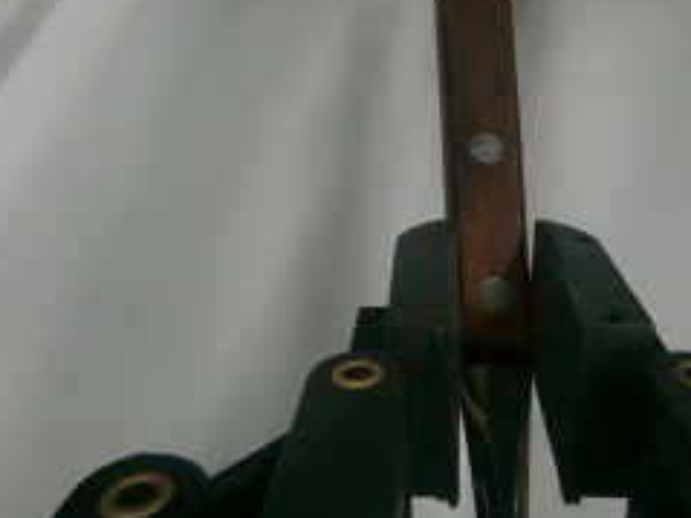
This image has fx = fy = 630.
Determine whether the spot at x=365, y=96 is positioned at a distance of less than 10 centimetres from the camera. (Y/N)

N

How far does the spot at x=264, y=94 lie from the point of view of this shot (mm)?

Around 193 millimetres

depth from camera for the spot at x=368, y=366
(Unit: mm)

Around 69 millimetres

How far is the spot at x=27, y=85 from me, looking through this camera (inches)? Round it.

Around 8 inches

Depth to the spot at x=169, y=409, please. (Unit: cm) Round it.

Around 16 centimetres

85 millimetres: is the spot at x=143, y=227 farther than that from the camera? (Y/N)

Y

